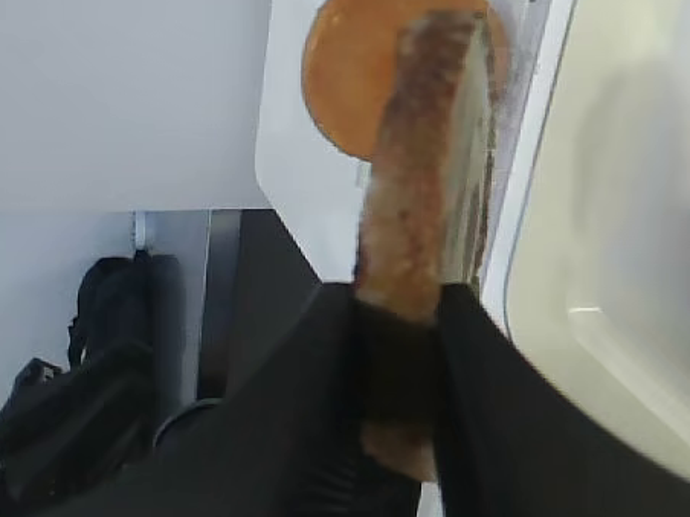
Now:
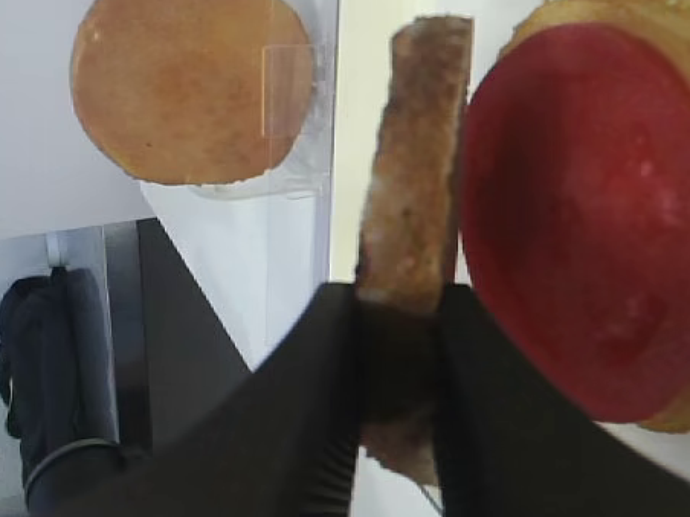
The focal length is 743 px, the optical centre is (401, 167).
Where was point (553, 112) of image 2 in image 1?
out of view
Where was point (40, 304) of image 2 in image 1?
[122, 283]
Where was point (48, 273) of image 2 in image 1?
[130, 256]
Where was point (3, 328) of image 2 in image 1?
[83, 302]
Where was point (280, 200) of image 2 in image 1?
hidden
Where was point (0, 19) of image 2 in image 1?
[158, 7]
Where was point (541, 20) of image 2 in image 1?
out of view
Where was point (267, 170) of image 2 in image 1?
hidden
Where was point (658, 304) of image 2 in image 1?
out of view
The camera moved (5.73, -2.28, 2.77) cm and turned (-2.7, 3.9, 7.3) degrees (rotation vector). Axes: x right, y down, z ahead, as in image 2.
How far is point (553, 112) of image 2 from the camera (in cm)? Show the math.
In image 1: out of view, so can't triangulate
Depth ≈ 16.0 cm
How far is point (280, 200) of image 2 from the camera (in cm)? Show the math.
In image 1: hidden, so can't triangulate
Depth ≈ 39.2 cm
